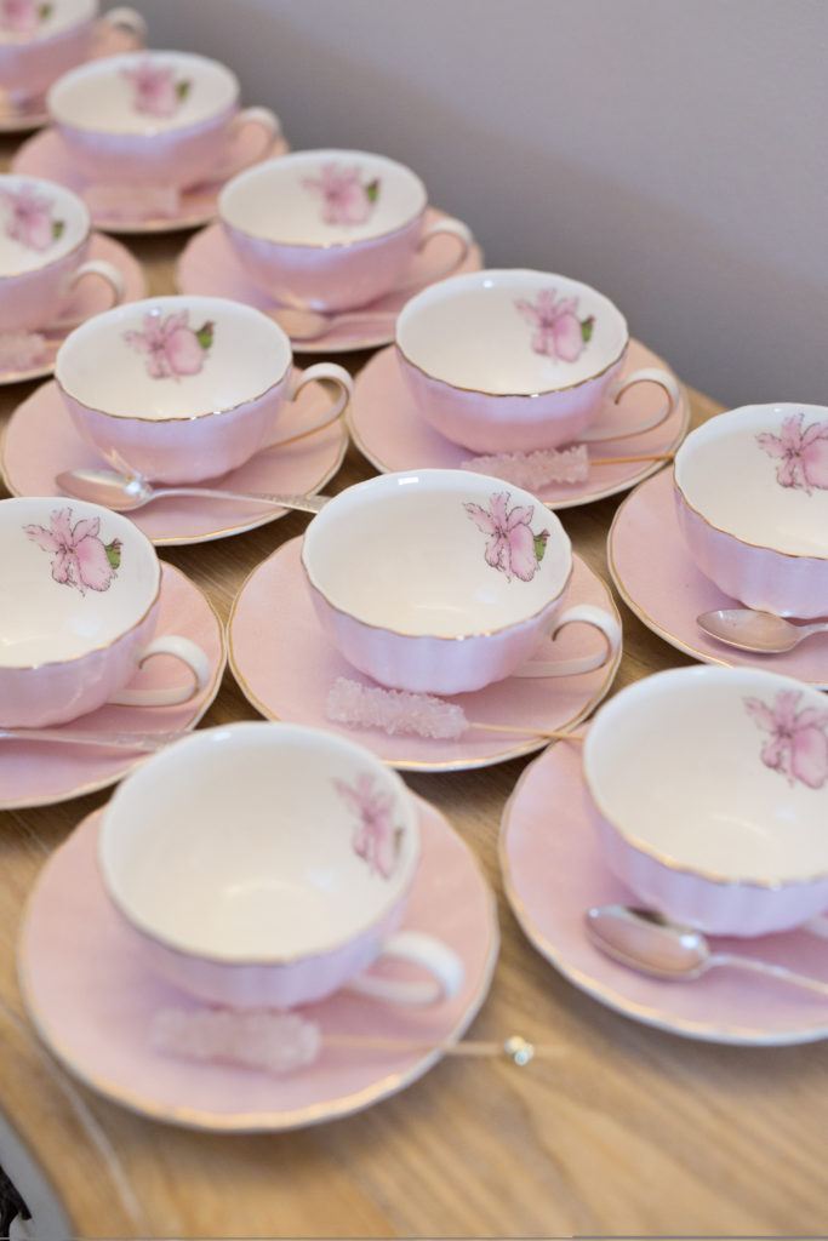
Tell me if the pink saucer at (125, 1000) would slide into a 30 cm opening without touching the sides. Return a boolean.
True

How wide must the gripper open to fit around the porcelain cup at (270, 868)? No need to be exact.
10 cm

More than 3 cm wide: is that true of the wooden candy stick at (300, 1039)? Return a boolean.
False

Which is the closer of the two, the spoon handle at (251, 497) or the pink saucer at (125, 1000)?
The pink saucer

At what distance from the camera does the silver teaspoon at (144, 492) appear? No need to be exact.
83 cm

